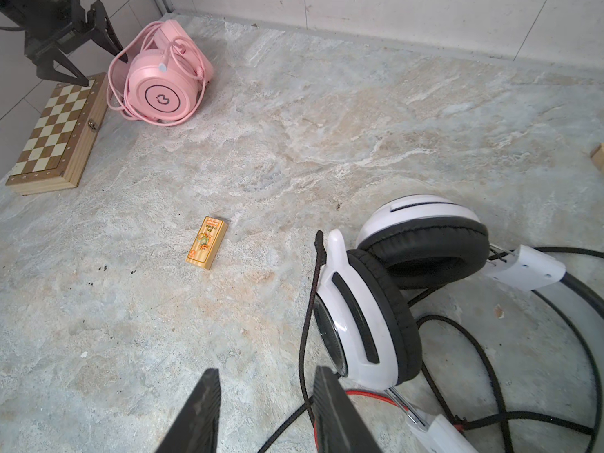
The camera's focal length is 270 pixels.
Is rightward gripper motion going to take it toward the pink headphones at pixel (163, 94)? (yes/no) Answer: No
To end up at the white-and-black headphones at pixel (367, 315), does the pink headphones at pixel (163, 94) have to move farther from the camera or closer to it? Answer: Closer
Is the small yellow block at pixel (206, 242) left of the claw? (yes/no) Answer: Yes
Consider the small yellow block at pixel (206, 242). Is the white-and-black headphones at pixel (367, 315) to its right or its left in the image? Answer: Right
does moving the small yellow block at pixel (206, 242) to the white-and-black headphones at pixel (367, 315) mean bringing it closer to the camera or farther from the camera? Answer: Closer
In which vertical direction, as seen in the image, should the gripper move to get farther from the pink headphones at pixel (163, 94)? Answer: Down
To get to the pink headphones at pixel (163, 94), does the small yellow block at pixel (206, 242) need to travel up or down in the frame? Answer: Up
